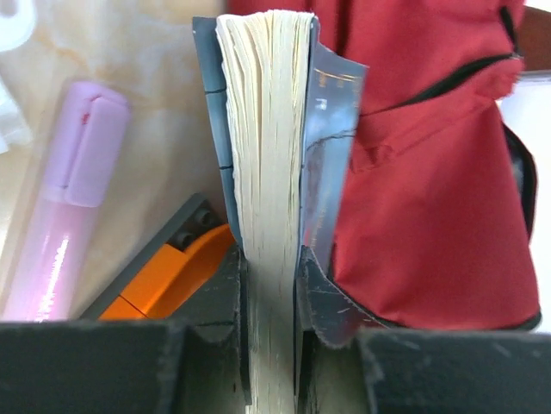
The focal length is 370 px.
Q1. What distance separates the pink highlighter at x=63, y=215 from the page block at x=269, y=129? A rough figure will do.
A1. 93 mm or so.

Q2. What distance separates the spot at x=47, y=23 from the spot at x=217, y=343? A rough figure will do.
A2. 127 mm or so.

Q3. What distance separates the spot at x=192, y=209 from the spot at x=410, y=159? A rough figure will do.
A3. 195 mm or so.

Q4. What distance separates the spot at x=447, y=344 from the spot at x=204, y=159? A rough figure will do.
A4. 180 mm or so.

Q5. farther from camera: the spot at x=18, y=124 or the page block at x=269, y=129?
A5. Farther: the spot at x=18, y=124

